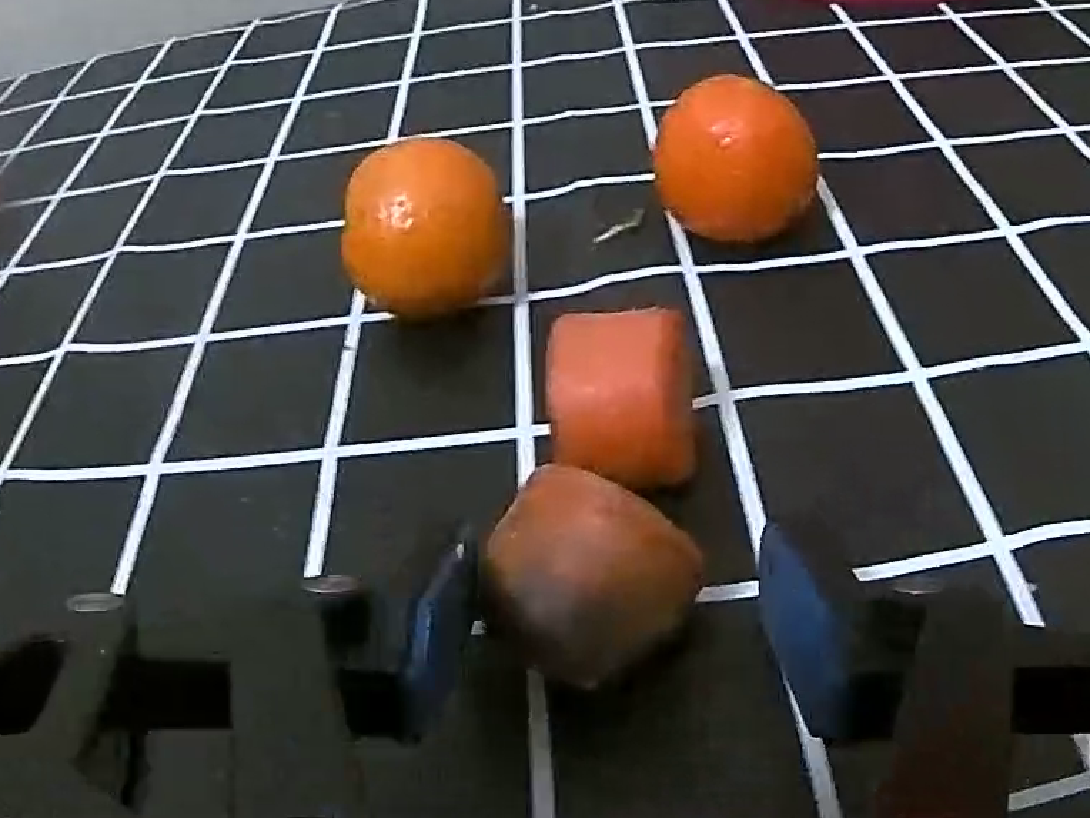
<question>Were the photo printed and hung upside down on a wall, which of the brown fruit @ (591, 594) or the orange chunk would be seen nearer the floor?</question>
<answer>the orange chunk</answer>
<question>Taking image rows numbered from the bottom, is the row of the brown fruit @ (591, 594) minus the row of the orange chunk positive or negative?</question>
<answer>negative</answer>
